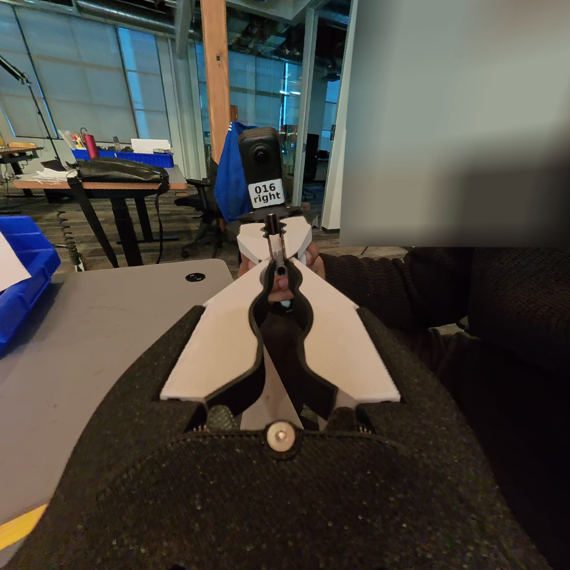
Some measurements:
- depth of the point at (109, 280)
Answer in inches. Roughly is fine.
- approx. 16 inches
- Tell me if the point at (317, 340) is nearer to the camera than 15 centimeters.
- yes
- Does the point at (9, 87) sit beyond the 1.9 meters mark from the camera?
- yes
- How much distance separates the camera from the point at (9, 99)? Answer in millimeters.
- approx. 4575 millimeters
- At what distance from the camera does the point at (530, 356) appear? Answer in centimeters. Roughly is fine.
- approx. 24 centimeters
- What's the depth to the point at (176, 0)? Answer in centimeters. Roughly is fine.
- approx. 337 centimeters
